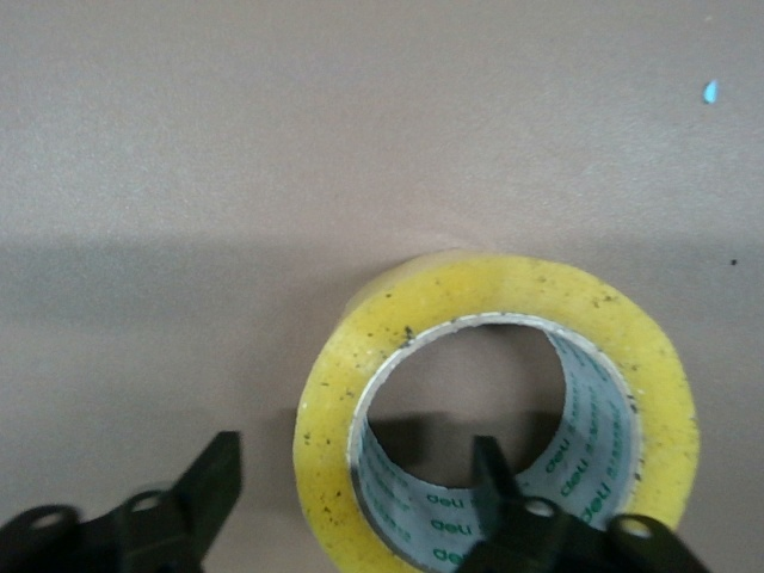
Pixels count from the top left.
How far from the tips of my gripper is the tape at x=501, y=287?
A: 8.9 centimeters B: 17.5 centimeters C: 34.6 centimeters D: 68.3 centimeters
A
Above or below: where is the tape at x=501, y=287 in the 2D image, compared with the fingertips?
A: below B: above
B
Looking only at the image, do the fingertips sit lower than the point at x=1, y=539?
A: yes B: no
B
